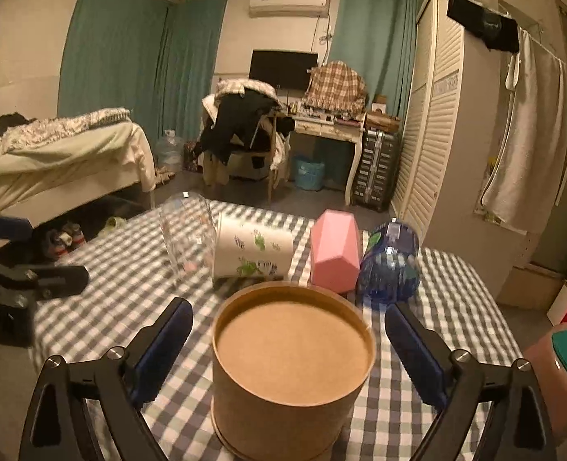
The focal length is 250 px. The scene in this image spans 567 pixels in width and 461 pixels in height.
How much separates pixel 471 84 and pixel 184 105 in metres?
3.239

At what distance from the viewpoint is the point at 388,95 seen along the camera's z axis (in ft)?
6.939

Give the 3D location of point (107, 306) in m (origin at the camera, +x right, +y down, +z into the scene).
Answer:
(-0.174, 0.075, 0.196)

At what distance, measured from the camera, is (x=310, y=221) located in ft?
1.424

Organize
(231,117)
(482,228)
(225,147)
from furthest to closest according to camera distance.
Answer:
1. (225,147)
2. (231,117)
3. (482,228)

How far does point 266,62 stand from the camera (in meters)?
2.305

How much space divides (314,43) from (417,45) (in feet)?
3.526

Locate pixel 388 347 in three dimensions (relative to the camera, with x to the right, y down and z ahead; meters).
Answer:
(0.096, 0.108, 0.199)

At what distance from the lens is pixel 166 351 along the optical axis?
77 millimetres

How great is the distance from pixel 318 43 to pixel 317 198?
66.54 inches

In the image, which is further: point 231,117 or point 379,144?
point 379,144

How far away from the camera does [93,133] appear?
923mm

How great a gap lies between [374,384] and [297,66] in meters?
2.767

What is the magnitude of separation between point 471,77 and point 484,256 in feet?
2.809

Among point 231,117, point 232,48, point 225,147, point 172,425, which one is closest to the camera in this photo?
point 172,425

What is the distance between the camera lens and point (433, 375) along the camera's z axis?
60 mm

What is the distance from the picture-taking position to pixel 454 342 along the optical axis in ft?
0.657

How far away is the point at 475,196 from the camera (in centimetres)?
89.1

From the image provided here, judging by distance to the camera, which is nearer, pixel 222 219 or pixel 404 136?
pixel 222 219

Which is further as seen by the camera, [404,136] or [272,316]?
[404,136]

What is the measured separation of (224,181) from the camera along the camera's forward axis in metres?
2.017

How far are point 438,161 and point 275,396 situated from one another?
142.4 cm

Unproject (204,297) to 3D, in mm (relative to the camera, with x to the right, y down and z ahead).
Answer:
(-79, 67, 238)
